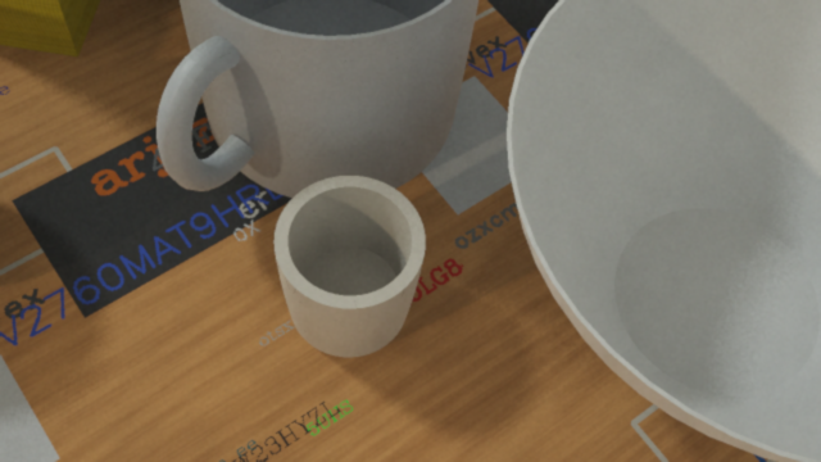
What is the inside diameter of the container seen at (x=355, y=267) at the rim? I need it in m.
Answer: 0.04 m.
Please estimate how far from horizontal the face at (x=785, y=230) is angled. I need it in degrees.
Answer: 53 deg.
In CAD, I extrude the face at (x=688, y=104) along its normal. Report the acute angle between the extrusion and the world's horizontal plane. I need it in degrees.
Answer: 33 deg.
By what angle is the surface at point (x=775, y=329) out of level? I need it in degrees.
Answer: 0 deg.
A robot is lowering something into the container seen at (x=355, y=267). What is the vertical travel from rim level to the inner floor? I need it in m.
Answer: 0.03 m.
